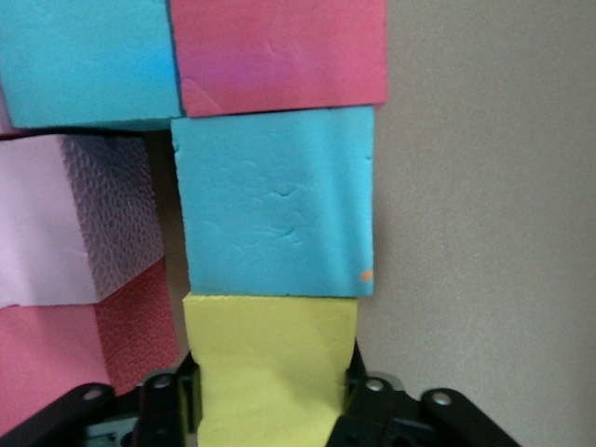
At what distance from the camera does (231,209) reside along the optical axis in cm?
11.4

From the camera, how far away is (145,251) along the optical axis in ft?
0.54

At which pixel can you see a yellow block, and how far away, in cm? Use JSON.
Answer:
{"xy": [270, 362], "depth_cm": 12.4}

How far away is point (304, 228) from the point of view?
11.3 cm

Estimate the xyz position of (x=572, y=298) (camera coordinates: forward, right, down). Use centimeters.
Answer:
(16.3, 12.3, 3.2)

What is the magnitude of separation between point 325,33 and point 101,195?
0.10m

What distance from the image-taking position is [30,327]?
13.0cm

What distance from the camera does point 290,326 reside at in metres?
0.12

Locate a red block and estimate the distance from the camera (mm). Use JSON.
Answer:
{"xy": [279, 51], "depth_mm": 100}

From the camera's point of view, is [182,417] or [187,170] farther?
[187,170]

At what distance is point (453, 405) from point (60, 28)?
160mm

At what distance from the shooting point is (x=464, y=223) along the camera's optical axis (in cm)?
16.1

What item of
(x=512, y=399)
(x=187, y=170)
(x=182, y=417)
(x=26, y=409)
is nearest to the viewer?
(x=182, y=417)

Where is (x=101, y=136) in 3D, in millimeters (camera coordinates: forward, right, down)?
(135, -75, -34)

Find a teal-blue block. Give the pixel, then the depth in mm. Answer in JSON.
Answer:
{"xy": [274, 199], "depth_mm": 112}

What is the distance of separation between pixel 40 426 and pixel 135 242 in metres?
0.08

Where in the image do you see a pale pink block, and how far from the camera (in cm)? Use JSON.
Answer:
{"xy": [69, 218], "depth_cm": 12.0}

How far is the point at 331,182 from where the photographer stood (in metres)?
0.11

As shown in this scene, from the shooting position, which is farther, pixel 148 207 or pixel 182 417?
pixel 148 207

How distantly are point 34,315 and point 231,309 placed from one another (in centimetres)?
7.4

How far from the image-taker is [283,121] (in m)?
0.11
